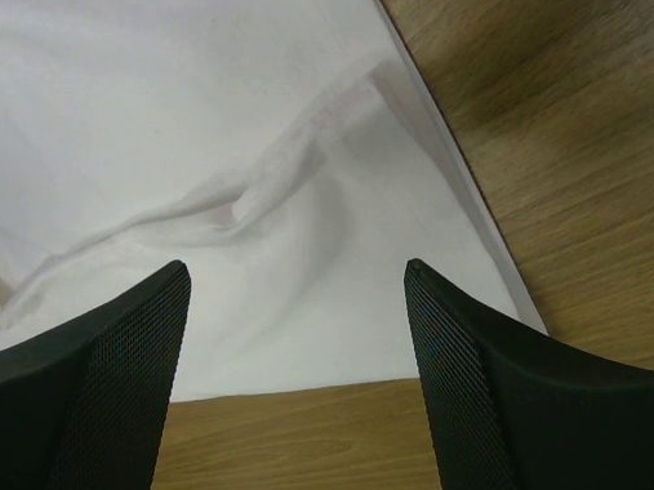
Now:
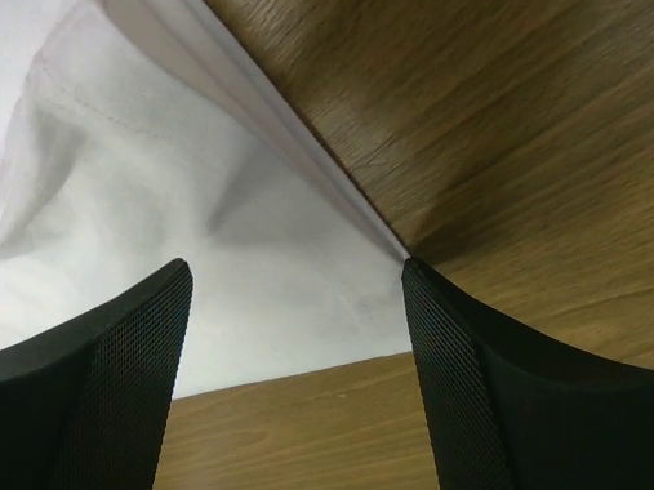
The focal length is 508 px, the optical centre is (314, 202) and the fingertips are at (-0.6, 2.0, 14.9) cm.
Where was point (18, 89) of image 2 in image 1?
[282, 130]
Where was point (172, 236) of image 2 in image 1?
[347, 245]
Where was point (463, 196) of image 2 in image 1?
[578, 252]
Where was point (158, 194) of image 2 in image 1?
[351, 212]
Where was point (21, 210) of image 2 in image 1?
[266, 209]
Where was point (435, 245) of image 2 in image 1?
[549, 286]
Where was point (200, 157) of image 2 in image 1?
[398, 190]
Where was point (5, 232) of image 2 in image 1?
[246, 224]
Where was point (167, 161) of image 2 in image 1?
[370, 189]
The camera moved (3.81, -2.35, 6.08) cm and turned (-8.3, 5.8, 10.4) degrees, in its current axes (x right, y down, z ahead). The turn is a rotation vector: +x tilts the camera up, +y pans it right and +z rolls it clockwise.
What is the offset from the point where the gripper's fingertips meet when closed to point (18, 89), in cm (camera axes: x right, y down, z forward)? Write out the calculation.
Same point in image 1: (282, 130)
Lens distortion: small
Without the rotation = (282, 130) rotated by (8.3, -5.8, -10.4) degrees = (208, 64)
Shift in x = 208 − 18 = 190 px
Pixels from centre = 208 − 314 = -106 px
Depth = (focal length × move right − pixels from centre × move ahead) / shift = (508 × 3.81 − (-106) × 6.08) / 190 = (1935.48 − (-644.48)) / 190 = 2579.96 / 190 = 13.6 cm
Right of the camera = (x − centre x) × depth / focal length = (18 − 314) × 13.6 / 508 = -7.9 cm
Down from the camera = (y − centre y) × depth / focal length = (89 − 202) × 13.6 / 508 = -3.0 cm
From the fingertips = (right, down, depth) − fingertips = (-7.9, -3.0, 13.6) − (-0.6, 2.0, 14.9) = (-7.3, -5.0, -1.3) cm
Between the fingers? no
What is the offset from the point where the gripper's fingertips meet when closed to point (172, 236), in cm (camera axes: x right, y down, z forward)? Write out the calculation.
Same point in image 1: (347, 245)
Lens distortion: small
Without the rotation = (347, 245) rotated by (8.3, -5.8, -10.4) degrees = (296, 170)
Shift in x = 296 − 172 = 124 px
Pixels from centre = 296 − 314 = -18 px
Depth = (focal length × move right − pixels from centre × move ahead) / shift = (508 × 3.81 − (-18) × 6.08) / 124 = (1935.48 − (-109.44)) / 124 = 2044.92 / 124 = 16.5 cm
Right of the camera = (x − centre x) × depth / focal length = (172 − 314) × 16.5 / 508 = -4.6 cm
Down from the camera = (y − centre y) × depth / focal length = (236 − 202) × 16.5 / 508 = 1.1 cm
From the fingertips = (right, down, depth) − fingertips = (-4.6, 1.1, 16.5) − (-0.6, 2.0, 14.9) = (-4.0, -0.9, 1.6) cm
Between the fingers? no
